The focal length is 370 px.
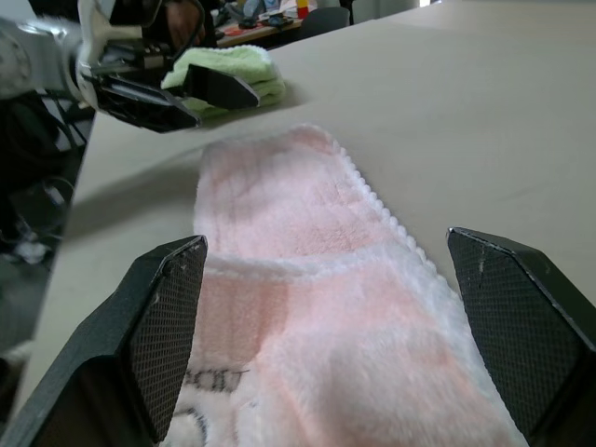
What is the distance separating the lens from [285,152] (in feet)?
1.05

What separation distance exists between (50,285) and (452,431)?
0.898 ft

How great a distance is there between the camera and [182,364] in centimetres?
8.0

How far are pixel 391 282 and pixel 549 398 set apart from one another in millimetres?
99

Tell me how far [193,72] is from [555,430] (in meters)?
0.34

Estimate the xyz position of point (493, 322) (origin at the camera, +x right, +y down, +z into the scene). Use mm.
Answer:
(44, 22, 80)

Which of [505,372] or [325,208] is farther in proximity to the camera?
[325,208]

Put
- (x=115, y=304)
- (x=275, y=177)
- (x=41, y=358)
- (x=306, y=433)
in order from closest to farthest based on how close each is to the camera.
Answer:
(x=115, y=304) < (x=306, y=433) < (x=41, y=358) < (x=275, y=177)

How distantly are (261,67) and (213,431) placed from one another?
41.4 cm

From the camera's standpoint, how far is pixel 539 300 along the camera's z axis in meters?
0.07

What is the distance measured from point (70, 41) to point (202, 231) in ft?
0.65

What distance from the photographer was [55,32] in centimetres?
29.6

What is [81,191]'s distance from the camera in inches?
15.03

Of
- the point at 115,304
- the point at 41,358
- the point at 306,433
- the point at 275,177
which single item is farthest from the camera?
the point at 275,177

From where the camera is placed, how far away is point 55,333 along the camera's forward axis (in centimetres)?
22.4

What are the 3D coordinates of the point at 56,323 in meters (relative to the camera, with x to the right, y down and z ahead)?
(-0.152, 0.065, 0.232)

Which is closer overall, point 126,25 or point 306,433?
point 306,433

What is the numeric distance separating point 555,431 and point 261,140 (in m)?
0.31

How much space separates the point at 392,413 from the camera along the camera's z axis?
4.64 inches

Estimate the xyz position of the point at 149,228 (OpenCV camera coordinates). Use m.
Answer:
(-0.116, 0.005, 0.293)

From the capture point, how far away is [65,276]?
10.62 inches

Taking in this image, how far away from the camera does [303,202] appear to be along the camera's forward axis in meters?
0.26

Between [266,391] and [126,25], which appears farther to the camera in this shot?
[126,25]
